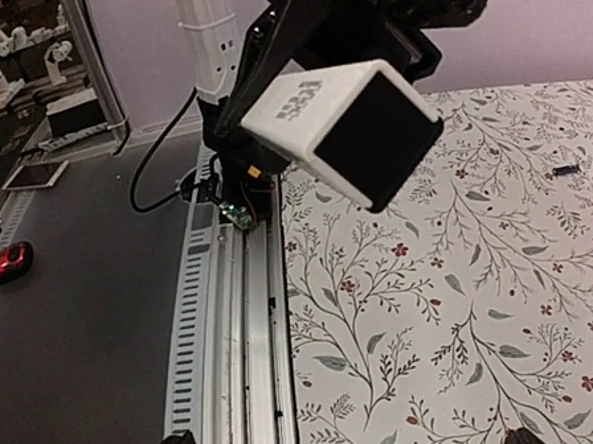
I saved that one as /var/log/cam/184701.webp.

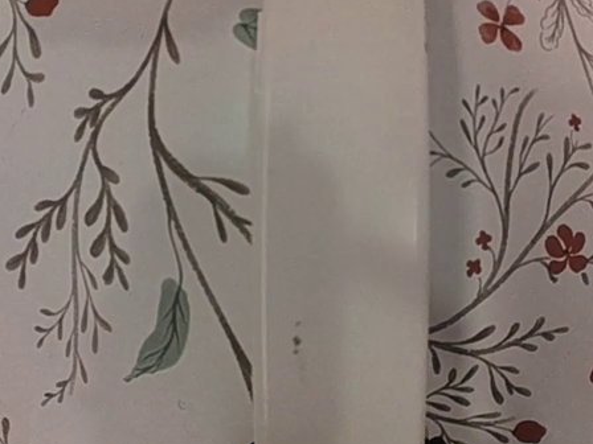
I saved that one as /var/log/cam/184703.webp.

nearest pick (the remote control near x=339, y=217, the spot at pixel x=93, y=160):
the remote control near x=339, y=217
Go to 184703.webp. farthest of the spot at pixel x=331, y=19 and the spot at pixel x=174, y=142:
the spot at pixel x=174, y=142
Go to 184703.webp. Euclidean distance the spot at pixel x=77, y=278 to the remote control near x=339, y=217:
2.6 inches
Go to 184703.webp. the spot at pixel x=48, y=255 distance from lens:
3.9 inches
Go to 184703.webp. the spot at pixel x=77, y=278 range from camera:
3.9 inches
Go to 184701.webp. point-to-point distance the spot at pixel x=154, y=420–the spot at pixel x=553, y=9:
35.6 inches
